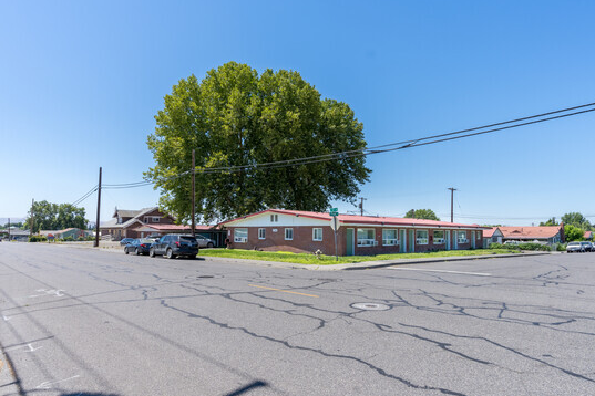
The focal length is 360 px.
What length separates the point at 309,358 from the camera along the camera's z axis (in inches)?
197

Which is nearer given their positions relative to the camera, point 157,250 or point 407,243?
point 157,250

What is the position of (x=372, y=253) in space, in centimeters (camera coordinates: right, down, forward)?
(643, 479, 3062)

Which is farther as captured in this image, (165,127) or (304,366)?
(165,127)

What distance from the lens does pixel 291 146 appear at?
35496 millimetres

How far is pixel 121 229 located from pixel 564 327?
79.7 meters

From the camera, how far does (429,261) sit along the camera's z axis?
76.9ft

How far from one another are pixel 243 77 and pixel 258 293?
3183cm

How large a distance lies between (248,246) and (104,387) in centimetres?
3140

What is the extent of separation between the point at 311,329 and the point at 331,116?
36.0 meters

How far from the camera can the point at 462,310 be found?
27.4 ft

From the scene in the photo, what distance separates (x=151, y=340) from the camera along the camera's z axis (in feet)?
19.3

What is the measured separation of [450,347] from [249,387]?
10.7ft

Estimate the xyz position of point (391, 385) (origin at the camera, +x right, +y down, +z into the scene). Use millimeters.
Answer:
(1099, 2194, 4133)

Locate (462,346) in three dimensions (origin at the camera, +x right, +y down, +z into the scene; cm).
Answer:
(259, 234, 556)

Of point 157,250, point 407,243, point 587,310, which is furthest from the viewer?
point 407,243

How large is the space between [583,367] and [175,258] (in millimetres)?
25487

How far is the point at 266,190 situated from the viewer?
3714cm

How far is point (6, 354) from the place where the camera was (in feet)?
17.7

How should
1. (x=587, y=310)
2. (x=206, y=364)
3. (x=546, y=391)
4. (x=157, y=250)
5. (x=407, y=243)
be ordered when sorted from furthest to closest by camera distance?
1. (x=407, y=243)
2. (x=157, y=250)
3. (x=587, y=310)
4. (x=206, y=364)
5. (x=546, y=391)

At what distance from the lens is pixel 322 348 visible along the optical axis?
5.44m

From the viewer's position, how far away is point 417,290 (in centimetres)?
1137
